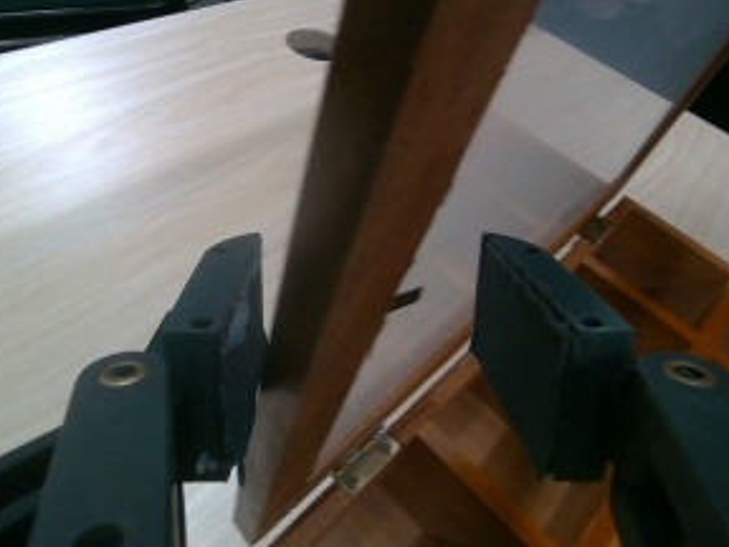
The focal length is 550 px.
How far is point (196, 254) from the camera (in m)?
0.278
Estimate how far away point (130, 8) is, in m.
0.913
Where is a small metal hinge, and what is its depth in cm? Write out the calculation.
Pixel: (363, 464)
Edges: (341, 488), (391, 437)
Size in pixels = sqrt((391 - 341)**2 + (488 - 437)**2) = 71 px
True size ~ 2.2 cm
Distance from the camera = focal length * true size / size in pixels = 550 * 2.2 / 71 = 17.0 cm
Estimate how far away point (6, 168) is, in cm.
29.1
